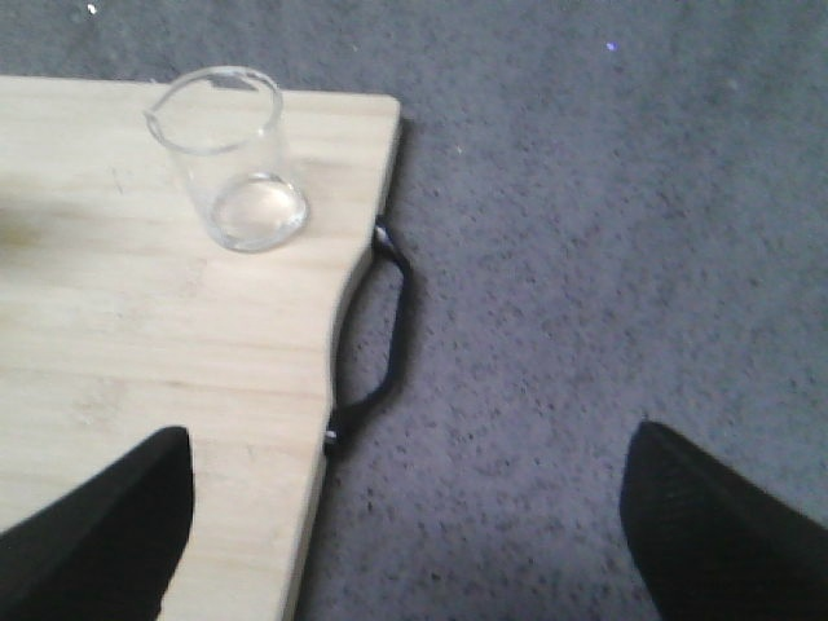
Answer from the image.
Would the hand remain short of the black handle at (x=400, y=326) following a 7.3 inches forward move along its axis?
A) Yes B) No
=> B
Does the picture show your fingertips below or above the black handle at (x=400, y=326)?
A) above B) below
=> B
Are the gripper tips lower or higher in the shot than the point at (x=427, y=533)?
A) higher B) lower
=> A
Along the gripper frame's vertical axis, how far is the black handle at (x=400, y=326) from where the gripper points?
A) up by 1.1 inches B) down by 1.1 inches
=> B
